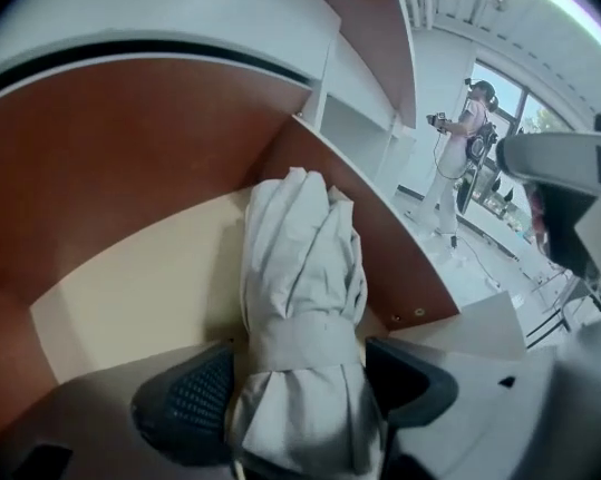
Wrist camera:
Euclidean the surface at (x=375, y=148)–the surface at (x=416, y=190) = 2.543m
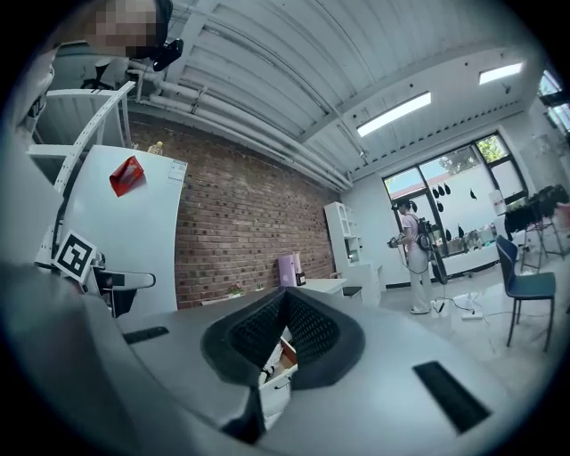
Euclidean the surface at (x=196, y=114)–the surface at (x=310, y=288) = 2.124m
